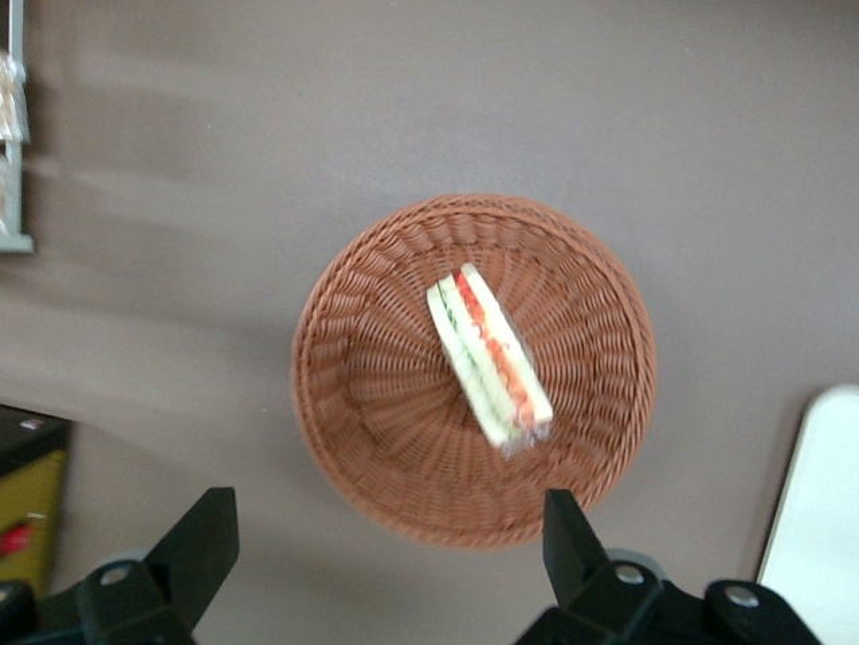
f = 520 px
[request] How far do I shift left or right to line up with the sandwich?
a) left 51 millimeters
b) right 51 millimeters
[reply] b
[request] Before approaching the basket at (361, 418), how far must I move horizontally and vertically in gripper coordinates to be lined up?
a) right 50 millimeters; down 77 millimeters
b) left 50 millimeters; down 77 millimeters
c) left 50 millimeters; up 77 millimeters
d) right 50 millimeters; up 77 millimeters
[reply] b
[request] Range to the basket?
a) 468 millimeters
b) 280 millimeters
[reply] a
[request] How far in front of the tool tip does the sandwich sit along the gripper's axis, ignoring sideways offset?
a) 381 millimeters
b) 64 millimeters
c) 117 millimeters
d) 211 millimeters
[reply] d
